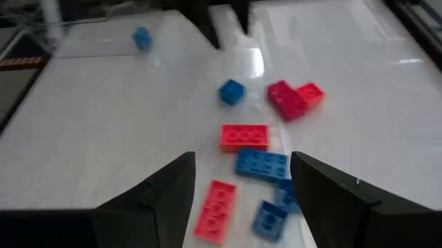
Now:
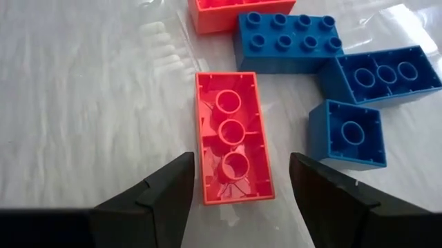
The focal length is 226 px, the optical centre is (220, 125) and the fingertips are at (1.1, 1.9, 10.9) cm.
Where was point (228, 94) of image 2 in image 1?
[221, 192]
